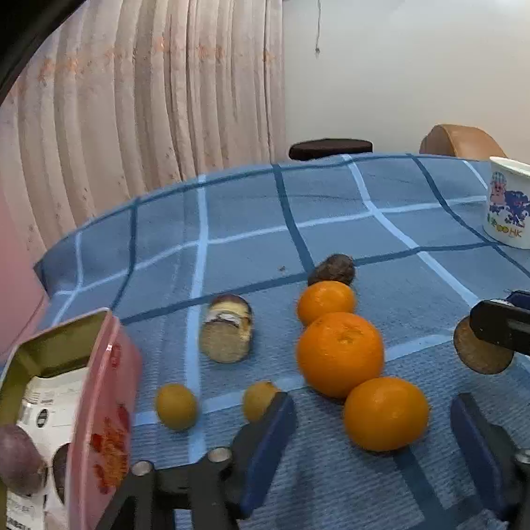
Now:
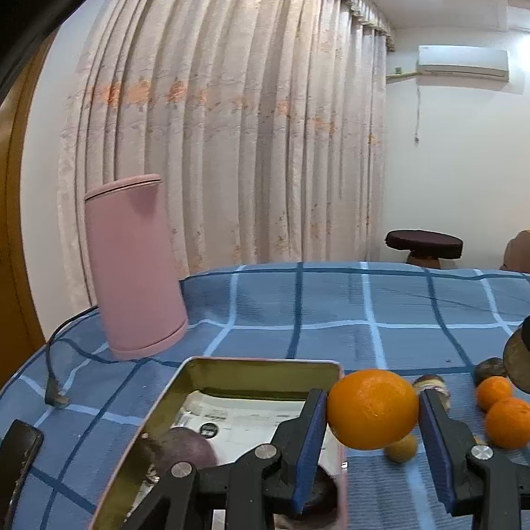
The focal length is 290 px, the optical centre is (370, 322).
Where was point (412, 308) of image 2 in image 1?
[257, 212]
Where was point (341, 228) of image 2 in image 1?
[240, 151]
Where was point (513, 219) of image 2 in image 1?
[427, 118]
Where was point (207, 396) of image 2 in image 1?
[43, 380]
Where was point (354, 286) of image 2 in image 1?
[190, 204]
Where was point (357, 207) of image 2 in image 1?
[256, 127]
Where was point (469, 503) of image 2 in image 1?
on the gripper
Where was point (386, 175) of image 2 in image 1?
[286, 90]
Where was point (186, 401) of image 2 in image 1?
[26, 392]
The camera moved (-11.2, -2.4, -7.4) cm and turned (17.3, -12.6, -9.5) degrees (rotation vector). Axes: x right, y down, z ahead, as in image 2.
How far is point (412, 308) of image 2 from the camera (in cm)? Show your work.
Match in image 1: (257, 212)
Lens distortion: too large to triangulate
Depth ≈ 43.7 cm
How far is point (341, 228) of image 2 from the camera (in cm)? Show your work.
Match in image 1: (240, 151)
Lens distortion: too large to triangulate
Depth ≈ 208.6 cm
